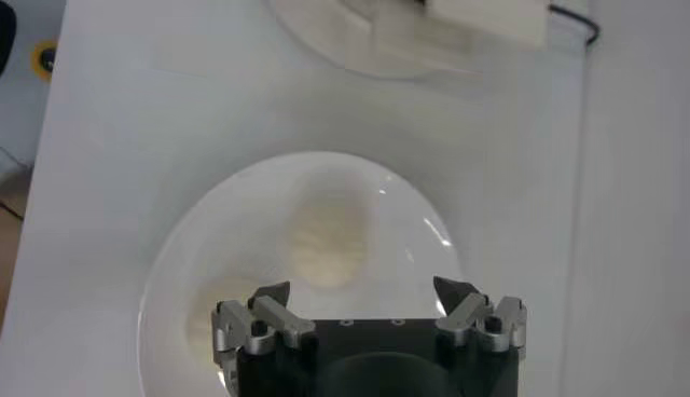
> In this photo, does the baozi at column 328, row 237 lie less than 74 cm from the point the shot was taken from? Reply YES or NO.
YES
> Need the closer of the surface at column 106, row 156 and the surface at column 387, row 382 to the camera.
surface at column 387, row 382
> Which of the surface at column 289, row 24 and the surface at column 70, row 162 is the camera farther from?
surface at column 289, row 24
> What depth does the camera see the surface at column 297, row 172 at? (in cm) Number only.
32.6
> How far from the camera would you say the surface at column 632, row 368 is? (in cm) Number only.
39.1
